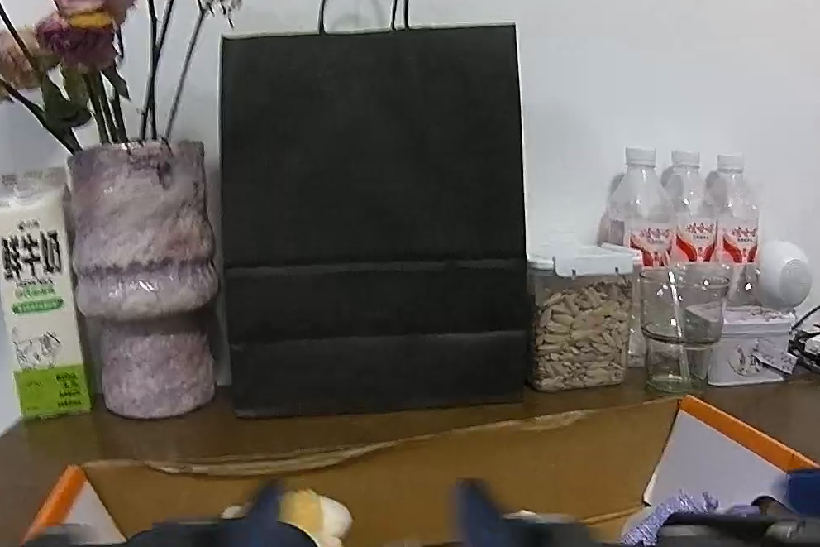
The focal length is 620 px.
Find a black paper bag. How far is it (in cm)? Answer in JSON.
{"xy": [372, 217], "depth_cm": 50.1}
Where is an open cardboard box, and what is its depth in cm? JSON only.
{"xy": [377, 472], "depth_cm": 29.7}
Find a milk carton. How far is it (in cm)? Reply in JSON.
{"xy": [43, 299], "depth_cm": 51.1}
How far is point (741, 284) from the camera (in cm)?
59.2
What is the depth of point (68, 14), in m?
0.35
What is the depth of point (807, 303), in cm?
66.0
